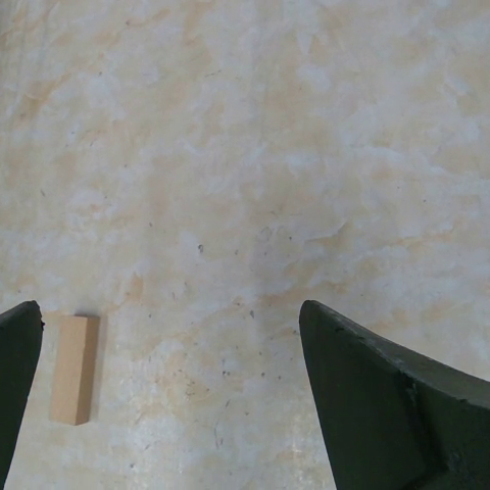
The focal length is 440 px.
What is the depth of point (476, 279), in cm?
22.8
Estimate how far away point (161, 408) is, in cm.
29.4
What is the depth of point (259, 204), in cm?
28.8
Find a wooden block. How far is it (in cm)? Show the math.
Location: (78, 331)
Endpoints: (68, 423), (81, 317)
Size in the image = sqrt((81 - 68)**2 + (423 - 317)**2) = 107 px
Physical size ~ 7.4 cm
Depth = focal length * physical size / size in the image = 440 * 7.4 / 107 = 30.4 cm
